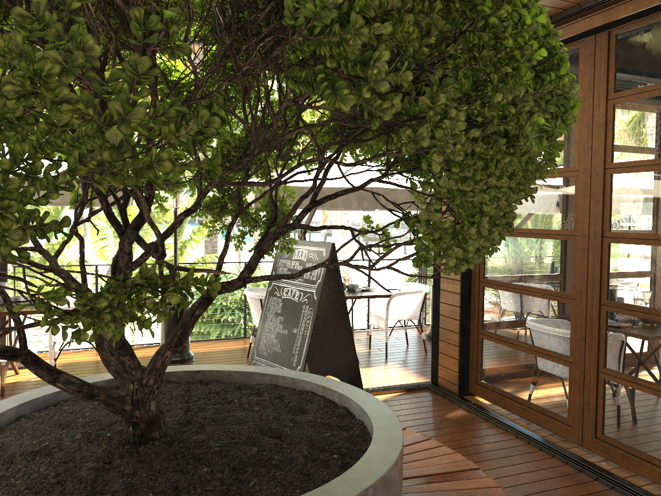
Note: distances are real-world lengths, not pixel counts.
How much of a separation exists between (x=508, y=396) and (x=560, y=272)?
1.19 meters

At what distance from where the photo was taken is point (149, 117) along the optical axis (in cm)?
79

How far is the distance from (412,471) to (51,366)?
59.4 inches

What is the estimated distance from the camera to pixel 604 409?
3795 mm

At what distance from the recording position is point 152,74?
715mm

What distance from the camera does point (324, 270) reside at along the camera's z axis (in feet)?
14.6

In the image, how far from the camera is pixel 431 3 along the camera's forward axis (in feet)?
3.18

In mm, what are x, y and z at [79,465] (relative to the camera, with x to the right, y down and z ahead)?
(-779, 707, 1773)

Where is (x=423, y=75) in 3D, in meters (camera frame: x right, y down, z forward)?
(0.36, -0.63, 2.24)

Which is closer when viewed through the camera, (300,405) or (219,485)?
(219,485)

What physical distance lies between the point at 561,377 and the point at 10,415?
351 cm

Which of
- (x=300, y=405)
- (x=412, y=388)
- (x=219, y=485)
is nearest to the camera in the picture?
(x=219, y=485)

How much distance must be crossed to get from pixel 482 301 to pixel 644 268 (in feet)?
5.34

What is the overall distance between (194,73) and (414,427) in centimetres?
368

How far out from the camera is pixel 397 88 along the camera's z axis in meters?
2.32

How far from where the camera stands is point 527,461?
379cm

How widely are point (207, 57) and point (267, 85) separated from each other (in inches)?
51.7

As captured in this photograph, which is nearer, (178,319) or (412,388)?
(412,388)

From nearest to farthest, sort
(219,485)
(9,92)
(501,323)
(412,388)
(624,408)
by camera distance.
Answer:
(9,92) → (219,485) → (624,408) → (501,323) → (412,388)

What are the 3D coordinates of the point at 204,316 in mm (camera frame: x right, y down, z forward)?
(-2559, 1624, 11668)

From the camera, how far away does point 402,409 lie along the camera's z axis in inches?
188

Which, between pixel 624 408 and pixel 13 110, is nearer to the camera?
pixel 13 110

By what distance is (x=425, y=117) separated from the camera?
3.63ft
